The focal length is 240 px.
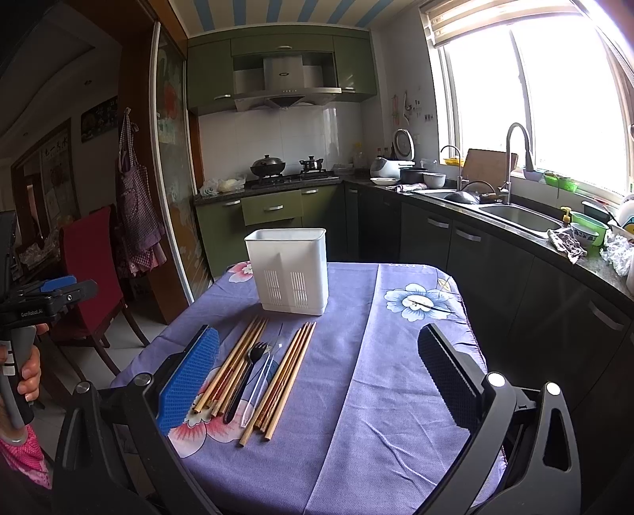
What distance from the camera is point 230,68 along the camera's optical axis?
155.4cm

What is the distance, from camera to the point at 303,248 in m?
0.409

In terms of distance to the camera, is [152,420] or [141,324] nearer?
[152,420]

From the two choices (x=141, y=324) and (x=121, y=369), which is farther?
(x=141, y=324)

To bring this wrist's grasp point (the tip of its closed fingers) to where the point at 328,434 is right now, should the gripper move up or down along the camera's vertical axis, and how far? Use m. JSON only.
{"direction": "down", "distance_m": 0.172}

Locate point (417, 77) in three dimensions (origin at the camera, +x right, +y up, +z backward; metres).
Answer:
(0.819, 1.482, -1.415)

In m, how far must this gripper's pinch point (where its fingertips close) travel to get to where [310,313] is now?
0.348

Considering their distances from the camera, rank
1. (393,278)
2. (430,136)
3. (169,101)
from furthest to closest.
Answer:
1. (430,136)
2. (169,101)
3. (393,278)

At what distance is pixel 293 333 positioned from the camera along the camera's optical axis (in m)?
0.426

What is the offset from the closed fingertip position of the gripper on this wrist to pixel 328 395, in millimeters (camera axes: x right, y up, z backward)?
(17, -146, -170)

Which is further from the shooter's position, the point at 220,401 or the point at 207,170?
the point at 207,170

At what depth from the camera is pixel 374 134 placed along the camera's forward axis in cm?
218.3

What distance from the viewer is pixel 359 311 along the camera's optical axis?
0.468 metres

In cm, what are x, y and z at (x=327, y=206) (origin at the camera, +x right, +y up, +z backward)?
(10.3, 47.3, -205.1)

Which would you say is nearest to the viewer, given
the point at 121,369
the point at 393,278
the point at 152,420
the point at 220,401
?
the point at 152,420

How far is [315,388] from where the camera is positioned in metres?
0.310

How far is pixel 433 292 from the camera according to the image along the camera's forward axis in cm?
49.5

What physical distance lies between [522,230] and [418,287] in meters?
0.468

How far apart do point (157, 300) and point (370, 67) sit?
108.58 inches

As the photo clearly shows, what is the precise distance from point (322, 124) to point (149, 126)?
5.831ft

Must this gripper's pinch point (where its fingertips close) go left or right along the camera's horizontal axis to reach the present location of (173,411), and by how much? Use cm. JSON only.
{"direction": "left", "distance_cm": 5.1}

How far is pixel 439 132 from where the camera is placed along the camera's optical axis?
1.443m

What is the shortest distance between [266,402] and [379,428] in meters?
0.153

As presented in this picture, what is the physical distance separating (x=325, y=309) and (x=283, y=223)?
1.632m

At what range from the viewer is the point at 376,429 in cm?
23.9

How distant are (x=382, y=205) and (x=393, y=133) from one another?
1.068 meters

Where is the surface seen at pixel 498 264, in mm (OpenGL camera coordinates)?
(623, -11, -657)
